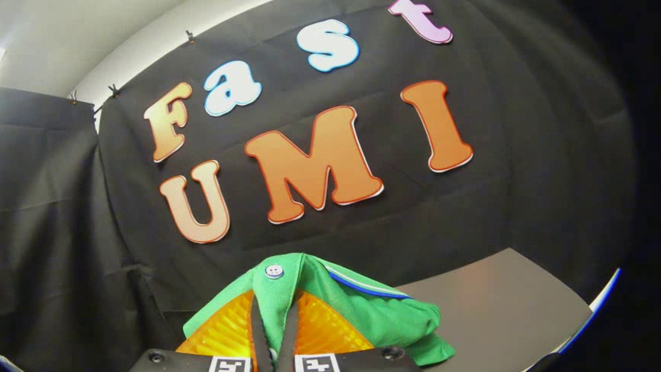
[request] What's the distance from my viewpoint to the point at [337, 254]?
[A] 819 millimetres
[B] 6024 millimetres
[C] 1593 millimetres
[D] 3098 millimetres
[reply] A
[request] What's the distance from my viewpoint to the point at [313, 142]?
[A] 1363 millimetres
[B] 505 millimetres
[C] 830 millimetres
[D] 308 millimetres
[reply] C
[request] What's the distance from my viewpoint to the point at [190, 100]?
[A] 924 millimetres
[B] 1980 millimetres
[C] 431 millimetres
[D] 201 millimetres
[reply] A
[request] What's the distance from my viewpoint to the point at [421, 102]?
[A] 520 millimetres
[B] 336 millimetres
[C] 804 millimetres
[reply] C
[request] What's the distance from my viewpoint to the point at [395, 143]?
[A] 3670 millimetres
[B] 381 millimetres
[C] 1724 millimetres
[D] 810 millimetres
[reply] D
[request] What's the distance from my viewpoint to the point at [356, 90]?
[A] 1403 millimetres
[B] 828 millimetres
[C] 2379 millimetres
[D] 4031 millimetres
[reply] B
